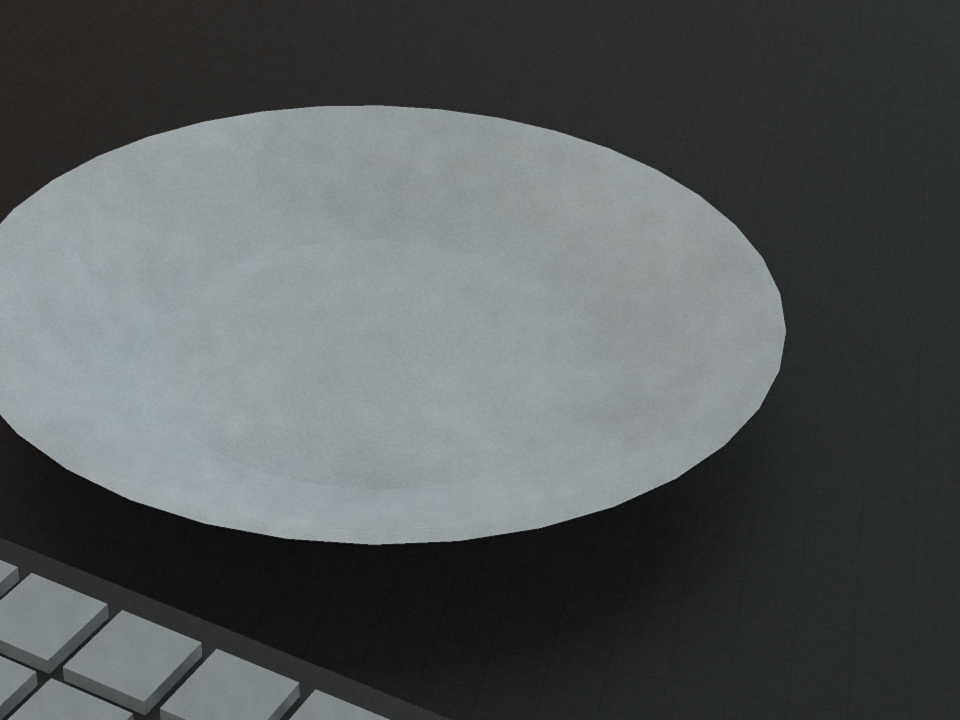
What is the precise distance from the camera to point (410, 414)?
0.387m

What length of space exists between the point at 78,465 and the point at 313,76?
0.710ft

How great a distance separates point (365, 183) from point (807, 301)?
11.0 centimetres

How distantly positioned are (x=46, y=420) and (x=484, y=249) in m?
0.128

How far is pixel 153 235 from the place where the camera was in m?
0.430

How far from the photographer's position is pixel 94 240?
1.379 feet

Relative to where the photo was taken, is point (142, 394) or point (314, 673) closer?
point (314, 673)

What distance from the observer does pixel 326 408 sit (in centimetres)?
38.8

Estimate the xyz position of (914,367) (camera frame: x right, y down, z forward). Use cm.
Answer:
(9.8, 0.2, 41.9)

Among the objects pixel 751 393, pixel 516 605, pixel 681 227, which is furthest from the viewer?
pixel 681 227

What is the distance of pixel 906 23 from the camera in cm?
58.2

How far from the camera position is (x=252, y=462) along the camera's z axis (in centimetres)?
37.1

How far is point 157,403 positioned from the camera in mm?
386

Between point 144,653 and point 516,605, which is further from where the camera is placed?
point 516,605

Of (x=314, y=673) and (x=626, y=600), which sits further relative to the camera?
(x=626, y=600)

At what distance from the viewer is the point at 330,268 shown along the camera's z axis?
0.435 meters

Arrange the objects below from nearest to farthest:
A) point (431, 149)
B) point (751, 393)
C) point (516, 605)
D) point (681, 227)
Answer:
point (516, 605), point (751, 393), point (681, 227), point (431, 149)

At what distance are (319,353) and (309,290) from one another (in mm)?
26

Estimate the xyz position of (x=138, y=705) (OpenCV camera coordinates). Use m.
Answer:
(-0.054, 0.055, 0.297)

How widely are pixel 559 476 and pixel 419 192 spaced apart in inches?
4.63

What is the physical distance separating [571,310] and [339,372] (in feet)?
0.192

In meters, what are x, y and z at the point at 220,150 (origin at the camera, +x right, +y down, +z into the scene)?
(-0.063, -0.051, 0.452)

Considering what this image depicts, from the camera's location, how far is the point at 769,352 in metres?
0.382
